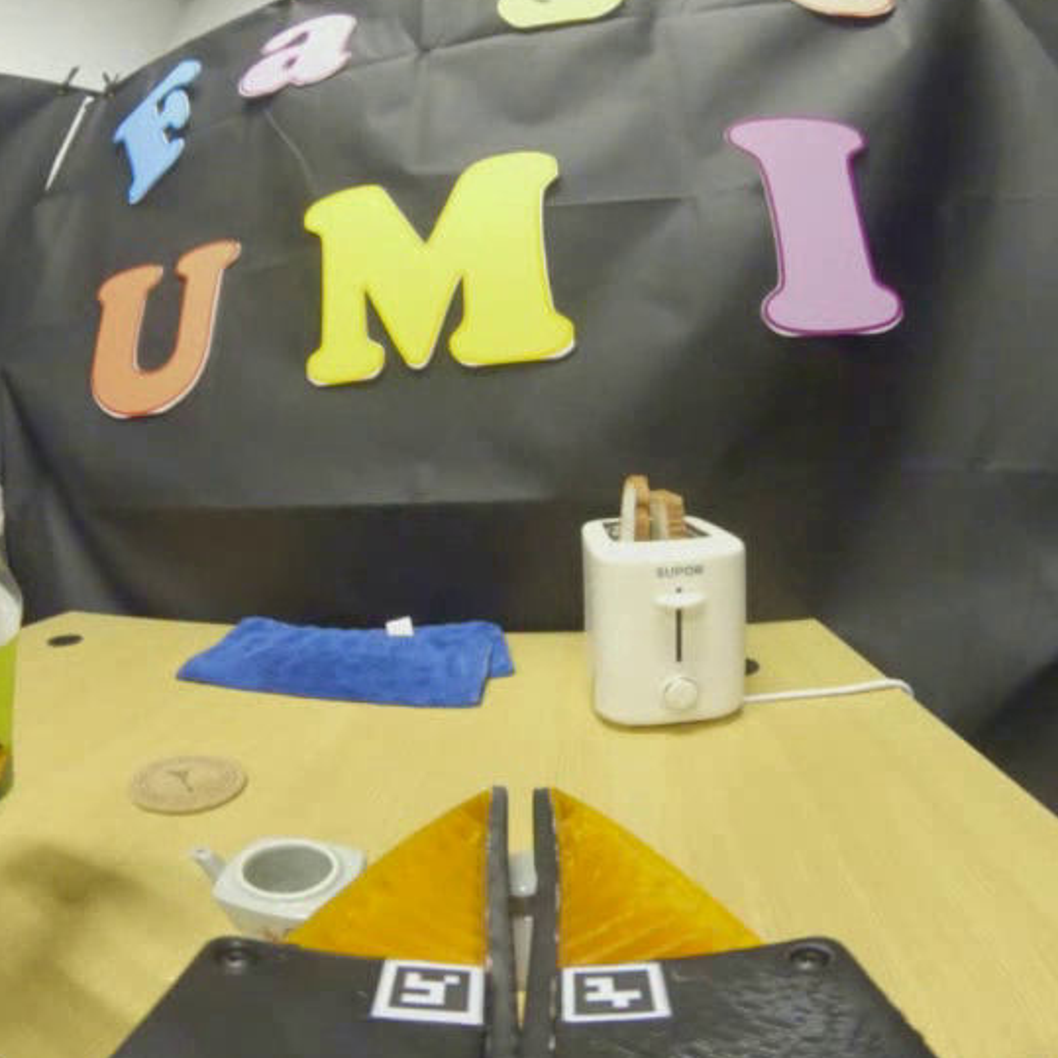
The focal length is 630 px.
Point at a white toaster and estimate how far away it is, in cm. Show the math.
Pixel: (668, 605)
Edges: (585, 623), (744, 619)
Size in the image = √((744 − 585)² + (623 − 619)²) = 159 px
Real size ≈ 12.2 cm
Distance = focal length × real size / size in the image = 630 × 12.2 / 159 = 48.3 cm
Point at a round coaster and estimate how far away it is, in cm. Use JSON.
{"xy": [187, 782], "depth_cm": 36.1}
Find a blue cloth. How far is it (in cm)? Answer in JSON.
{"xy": [336, 664], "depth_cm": 60.6}
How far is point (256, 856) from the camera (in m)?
0.215
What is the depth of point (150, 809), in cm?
31.7
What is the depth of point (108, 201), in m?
0.844
